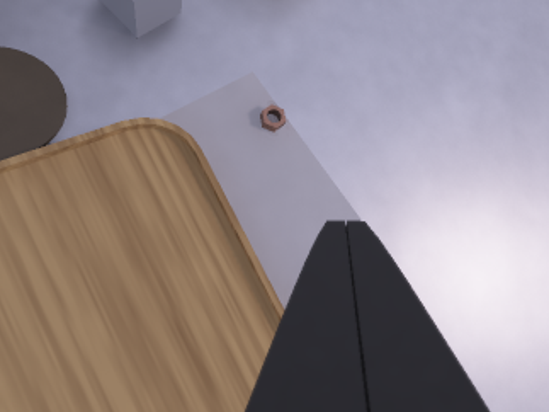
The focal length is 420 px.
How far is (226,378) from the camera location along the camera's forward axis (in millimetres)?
312

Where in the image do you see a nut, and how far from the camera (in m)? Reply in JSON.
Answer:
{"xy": [276, 113], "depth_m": 0.362}

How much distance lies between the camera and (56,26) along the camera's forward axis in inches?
13.38

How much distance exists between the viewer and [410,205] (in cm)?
37.9

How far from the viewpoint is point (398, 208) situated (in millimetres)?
376

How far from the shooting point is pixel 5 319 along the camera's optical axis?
0.292 metres

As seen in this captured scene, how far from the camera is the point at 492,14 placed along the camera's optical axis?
0.464 meters

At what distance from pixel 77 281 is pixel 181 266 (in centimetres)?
6.5

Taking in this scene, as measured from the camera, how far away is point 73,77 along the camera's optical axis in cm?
33.5

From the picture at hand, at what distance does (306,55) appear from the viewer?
388 millimetres

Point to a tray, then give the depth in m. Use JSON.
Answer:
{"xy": [29, 344], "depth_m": 0.292}

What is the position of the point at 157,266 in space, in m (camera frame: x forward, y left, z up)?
(0.317, 0.079, -0.041)

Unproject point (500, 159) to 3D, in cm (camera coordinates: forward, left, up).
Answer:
(41.7, -24.6, 5.1)
